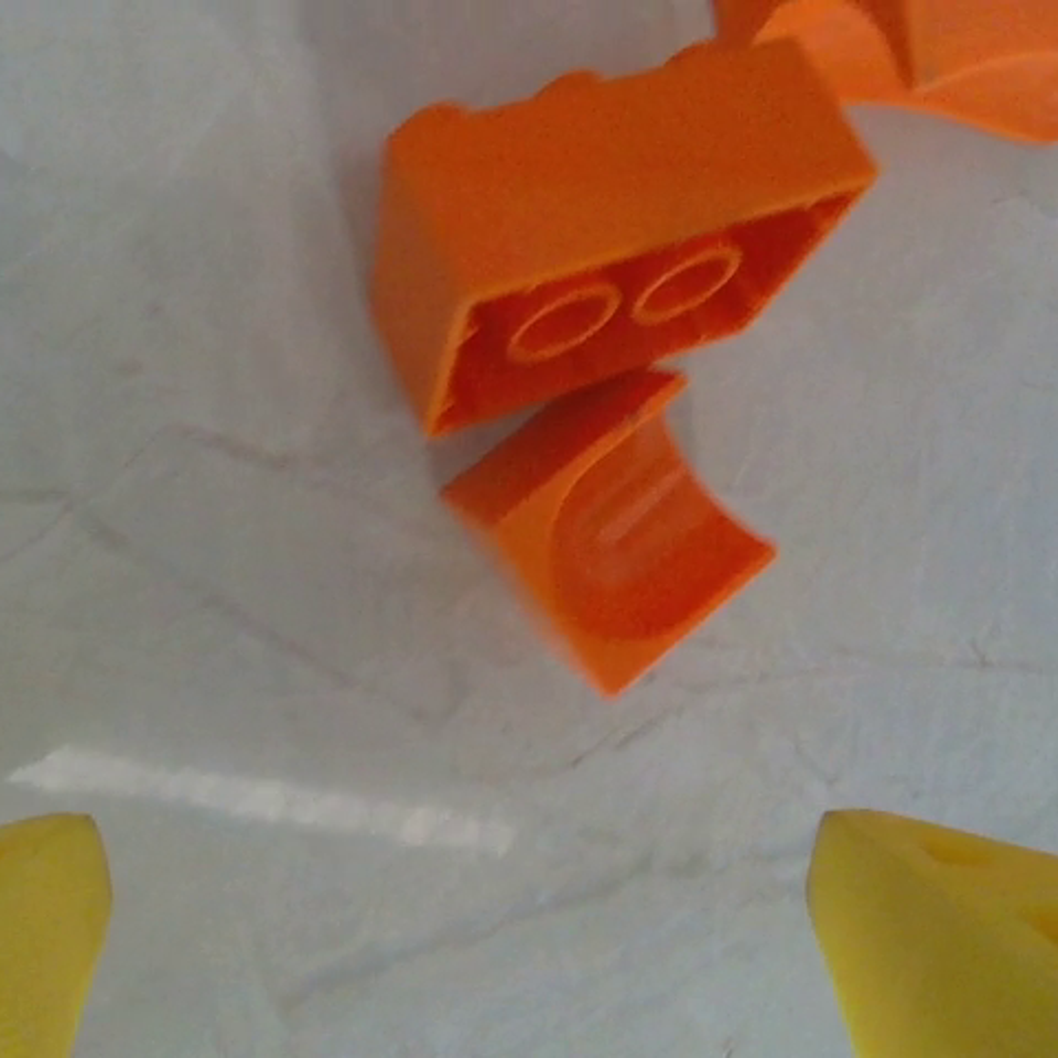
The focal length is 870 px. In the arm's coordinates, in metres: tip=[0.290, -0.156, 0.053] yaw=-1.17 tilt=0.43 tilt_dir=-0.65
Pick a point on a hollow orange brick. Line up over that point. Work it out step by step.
Hollow orange brick: pixel (578, 232)
Spot straight below the gripper: (363, 718)
Error right in the image ≈ 0.011 m
Error up in the image ≈ 0.065 m
Image right, in the arm's axes = (cos(yaw), sin(yaw)) = (cos(-1.17), sin(-1.17)) = (0.390, -0.921)
Image up, in the arm's axes = (-sin(yaw), cos(yaw)) = (0.921, 0.390)
Move = error right × image right + error up × image up = 0.011 × (0.390, -0.921) + 0.065 × (0.921, 0.390) = (0.064, 0.015) m
Goal = tip + move = (0.290, -0.156) + (0.064, 0.015) = (0.354, -0.141) m
Distance to move = √(0.064² + 0.015²) = 0.066 m
Lined up before moving (within 0.02 m)? 0.066 ≥ 0.02, so no
